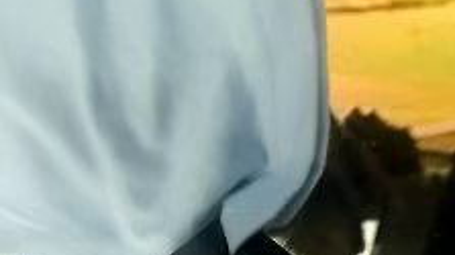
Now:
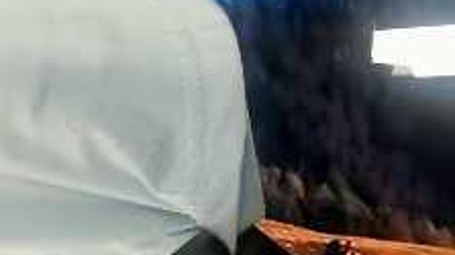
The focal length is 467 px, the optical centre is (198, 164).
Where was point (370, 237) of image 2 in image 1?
out of view
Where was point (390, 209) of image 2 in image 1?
out of view
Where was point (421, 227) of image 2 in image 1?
out of view
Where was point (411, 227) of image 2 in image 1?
out of view
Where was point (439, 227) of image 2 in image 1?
out of view
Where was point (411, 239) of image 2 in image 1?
out of view
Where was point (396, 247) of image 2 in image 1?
out of view
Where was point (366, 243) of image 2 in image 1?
out of view
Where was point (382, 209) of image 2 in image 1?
out of view
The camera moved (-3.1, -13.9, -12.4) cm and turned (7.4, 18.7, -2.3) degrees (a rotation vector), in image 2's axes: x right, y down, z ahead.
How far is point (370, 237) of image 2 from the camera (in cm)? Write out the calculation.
Match in image 1: out of view, so can't triangulate
Estimated depth ≈ 22.7 cm
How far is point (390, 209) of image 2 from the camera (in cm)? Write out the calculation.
Match in image 1: out of view, so can't triangulate
Estimated depth ≈ 21.8 cm
